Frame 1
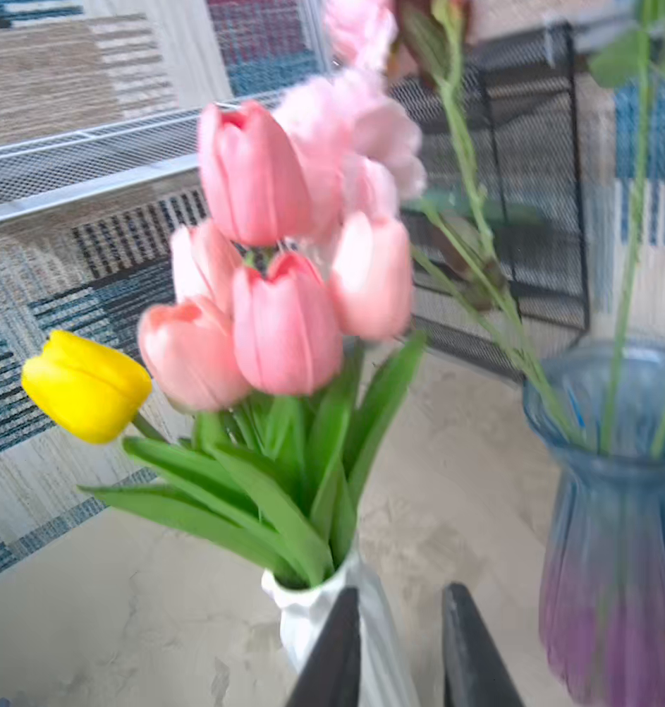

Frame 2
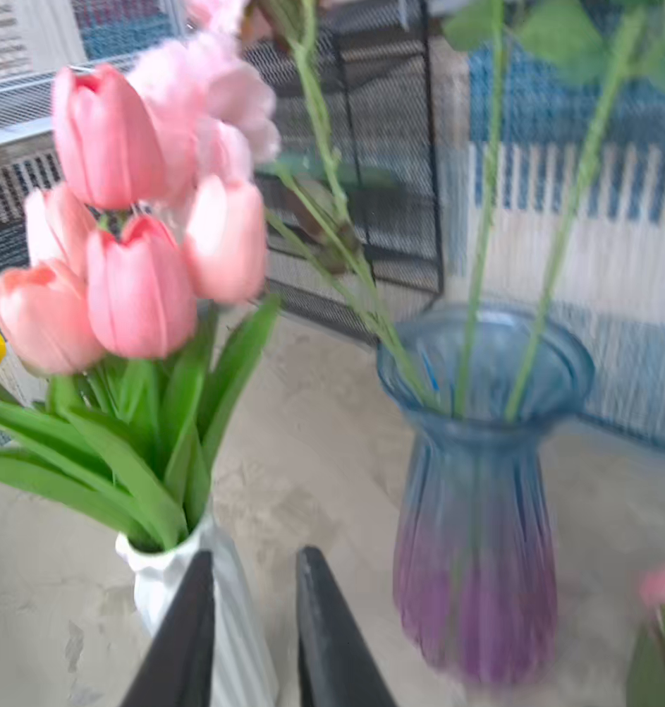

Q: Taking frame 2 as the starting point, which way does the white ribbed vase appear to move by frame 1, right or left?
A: Right
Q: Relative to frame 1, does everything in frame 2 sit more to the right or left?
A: Left
